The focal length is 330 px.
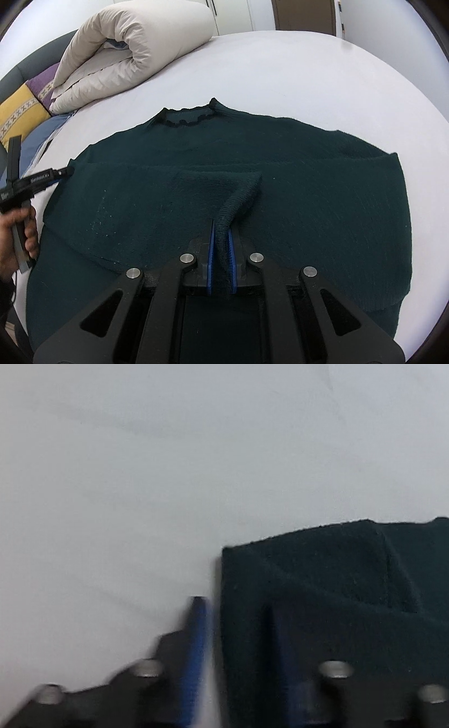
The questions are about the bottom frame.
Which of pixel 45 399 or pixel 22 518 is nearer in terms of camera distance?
pixel 22 518

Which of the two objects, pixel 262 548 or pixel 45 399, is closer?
pixel 262 548

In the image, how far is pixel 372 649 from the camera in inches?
4.57

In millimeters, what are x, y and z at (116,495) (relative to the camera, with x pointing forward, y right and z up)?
(148, -51, 23)

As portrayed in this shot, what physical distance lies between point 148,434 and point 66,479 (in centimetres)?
5.4

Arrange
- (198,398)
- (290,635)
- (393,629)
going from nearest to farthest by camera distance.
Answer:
1. (290,635)
2. (393,629)
3. (198,398)

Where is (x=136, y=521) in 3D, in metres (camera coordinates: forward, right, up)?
(0.143, -0.039, 0.010)

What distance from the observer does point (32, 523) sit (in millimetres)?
131

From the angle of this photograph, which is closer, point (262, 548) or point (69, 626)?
point (69, 626)

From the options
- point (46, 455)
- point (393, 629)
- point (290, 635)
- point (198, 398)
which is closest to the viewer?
point (290, 635)

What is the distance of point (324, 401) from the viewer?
9.18 inches

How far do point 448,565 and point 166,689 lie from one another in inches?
6.00

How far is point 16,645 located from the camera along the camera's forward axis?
103 millimetres

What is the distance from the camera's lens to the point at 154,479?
15.8cm

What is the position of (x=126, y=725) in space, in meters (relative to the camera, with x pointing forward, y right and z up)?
(0.063, -0.022, -0.040)

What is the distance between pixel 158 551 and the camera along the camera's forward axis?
0.137 m

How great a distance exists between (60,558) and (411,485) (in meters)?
0.215

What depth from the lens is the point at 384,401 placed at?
10.27 inches

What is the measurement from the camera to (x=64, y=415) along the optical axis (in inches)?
6.76

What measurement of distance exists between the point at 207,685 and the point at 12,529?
107 mm

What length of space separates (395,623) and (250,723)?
7.1 centimetres

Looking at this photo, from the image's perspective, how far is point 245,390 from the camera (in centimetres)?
21.8

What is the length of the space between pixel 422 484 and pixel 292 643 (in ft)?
0.586
